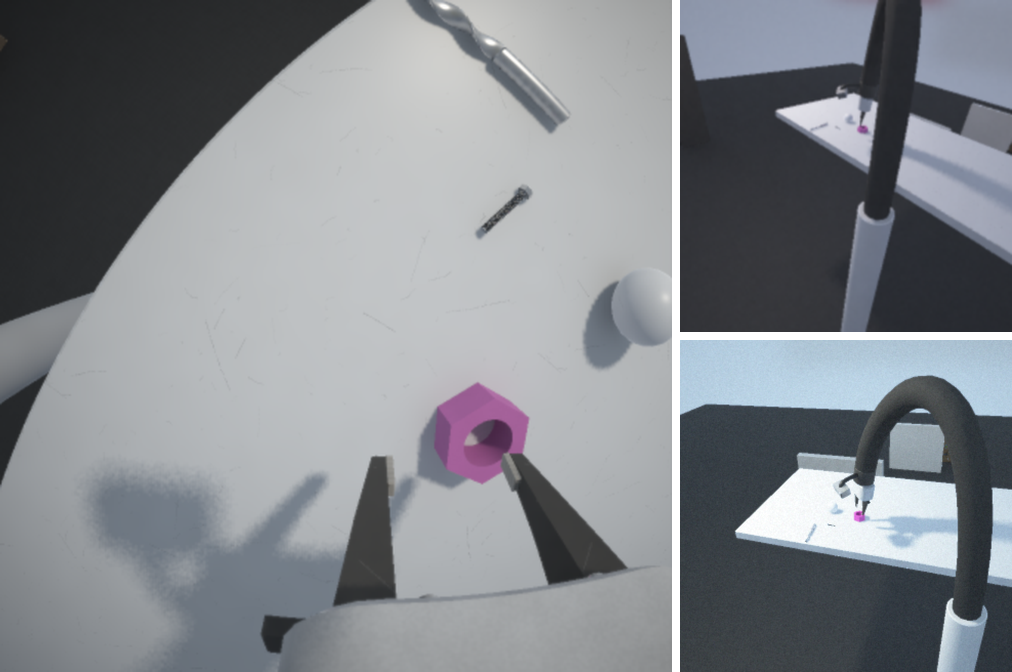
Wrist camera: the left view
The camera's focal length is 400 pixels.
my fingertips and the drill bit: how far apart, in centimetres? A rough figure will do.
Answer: 17 centimeters
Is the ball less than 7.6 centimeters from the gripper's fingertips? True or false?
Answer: false
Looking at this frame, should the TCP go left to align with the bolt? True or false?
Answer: false
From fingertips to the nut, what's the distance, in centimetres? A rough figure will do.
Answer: 4 centimeters
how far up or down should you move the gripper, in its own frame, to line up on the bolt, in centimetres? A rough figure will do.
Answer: up by 8 centimeters
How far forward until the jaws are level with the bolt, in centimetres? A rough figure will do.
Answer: 6 centimeters
